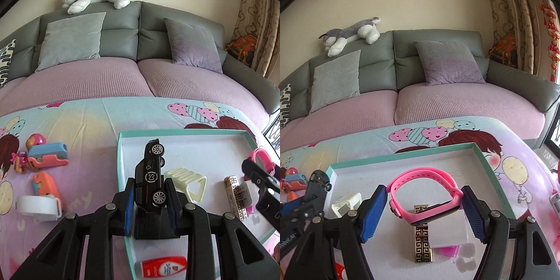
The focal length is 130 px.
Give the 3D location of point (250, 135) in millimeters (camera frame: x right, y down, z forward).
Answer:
(312, -20, 277)

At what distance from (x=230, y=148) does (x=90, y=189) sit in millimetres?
277

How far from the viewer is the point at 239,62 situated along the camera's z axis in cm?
75.9

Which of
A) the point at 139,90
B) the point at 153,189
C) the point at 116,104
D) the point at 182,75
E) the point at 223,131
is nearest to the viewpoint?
the point at 153,189

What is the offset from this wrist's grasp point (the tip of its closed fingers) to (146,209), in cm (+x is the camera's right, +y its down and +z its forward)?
(-0.3, 1.2, -3.2)

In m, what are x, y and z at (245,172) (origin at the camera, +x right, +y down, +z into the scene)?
(0.121, 0.035, 0.114)

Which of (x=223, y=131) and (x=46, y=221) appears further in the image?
(x=223, y=131)

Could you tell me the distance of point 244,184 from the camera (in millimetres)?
151

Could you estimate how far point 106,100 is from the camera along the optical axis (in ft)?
1.05

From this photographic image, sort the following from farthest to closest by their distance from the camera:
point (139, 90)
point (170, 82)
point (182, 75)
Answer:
point (182, 75)
point (170, 82)
point (139, 90)

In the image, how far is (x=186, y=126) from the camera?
26.9cm

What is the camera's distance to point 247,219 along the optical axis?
0.14m

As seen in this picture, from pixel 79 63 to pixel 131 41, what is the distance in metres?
0.40

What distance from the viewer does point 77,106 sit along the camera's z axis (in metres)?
0.30

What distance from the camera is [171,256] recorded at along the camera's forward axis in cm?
10.4

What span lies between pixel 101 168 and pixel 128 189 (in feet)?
0.35

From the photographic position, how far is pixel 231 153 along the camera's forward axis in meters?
0.23

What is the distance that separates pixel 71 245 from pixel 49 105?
0.37 meters

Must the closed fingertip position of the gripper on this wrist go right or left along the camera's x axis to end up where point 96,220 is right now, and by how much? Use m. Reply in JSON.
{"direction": "left", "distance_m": 0.034}

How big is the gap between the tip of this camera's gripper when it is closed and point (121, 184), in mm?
43

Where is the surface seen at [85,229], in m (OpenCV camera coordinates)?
(-0.035, 0.055, 0.063)

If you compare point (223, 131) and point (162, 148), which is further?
point (223, 131)

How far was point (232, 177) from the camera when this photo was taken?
0.570ft

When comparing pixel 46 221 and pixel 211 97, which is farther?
pixel 211 97

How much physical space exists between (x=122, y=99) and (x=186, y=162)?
0.730 feet

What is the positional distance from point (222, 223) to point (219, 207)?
5.19 inches

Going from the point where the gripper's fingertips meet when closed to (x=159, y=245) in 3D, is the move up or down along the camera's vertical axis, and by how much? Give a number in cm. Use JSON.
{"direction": "down", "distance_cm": 8.6}
